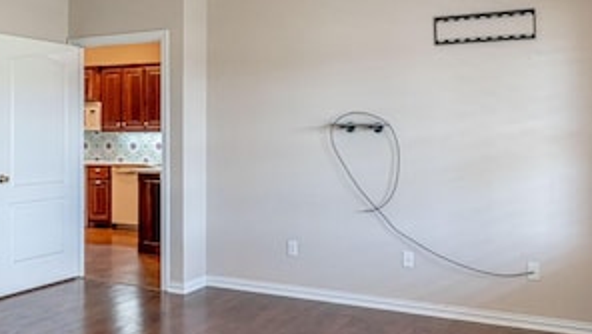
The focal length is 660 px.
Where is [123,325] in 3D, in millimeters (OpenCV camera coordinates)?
(-1183, 1072, 4480)

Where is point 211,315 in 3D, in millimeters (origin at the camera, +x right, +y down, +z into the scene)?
(-622, 1059, 4797)

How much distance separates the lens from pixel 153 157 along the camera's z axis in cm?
911

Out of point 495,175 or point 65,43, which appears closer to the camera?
point 495,175

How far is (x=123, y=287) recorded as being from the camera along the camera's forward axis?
5570 millimetres

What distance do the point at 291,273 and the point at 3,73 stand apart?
2791 millimetres

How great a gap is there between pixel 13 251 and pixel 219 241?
1.68 meters

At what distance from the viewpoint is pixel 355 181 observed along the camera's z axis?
5.15 m

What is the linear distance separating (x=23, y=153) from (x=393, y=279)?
3082 millimetres

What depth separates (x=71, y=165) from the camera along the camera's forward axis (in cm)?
577

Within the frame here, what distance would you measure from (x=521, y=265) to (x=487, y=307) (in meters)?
0.38

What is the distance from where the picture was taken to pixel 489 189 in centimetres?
478

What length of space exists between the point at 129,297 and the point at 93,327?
0.83m

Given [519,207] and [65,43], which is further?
[65,43]

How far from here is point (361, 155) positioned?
512 cm

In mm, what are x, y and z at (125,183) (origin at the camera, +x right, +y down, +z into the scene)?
(-2334, 217, 8860)

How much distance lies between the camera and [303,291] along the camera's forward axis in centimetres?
537

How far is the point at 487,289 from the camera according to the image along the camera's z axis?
481 centimetres

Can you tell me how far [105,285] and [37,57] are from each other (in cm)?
203

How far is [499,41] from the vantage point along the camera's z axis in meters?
4.69
